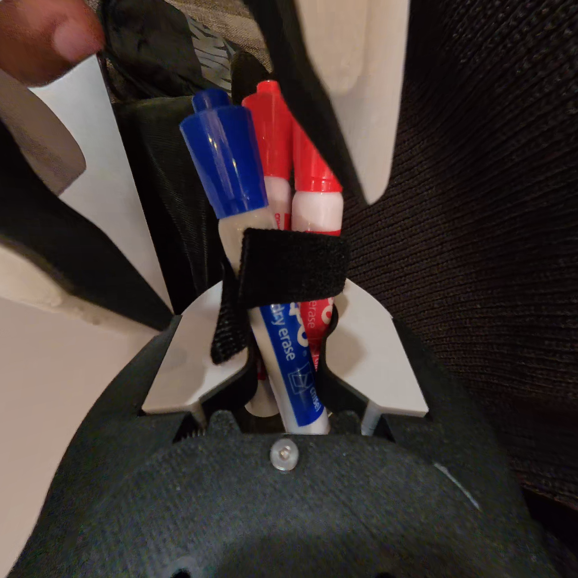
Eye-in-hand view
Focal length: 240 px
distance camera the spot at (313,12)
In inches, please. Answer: Close to 1.1 inches.
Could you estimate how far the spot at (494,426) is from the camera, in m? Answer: I'd say 0.157 metres.
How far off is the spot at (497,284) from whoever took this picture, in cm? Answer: 13.4 centimetres or so.
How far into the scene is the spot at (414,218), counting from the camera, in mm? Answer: 153 millimetres.
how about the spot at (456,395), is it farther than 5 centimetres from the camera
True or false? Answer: True
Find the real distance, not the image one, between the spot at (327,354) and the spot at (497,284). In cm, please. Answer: Roughly 12.0 centimetres.
